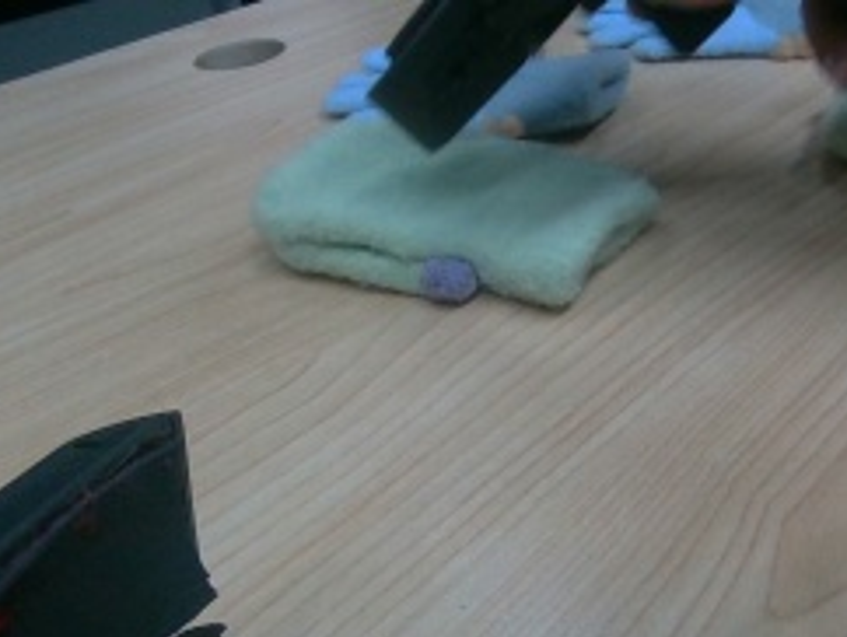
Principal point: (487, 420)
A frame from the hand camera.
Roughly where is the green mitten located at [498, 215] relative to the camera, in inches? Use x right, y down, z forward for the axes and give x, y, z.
(0.1, -2.3, 8.6)
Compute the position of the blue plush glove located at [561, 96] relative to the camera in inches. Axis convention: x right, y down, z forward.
(1.1, -4.8, 11.2)
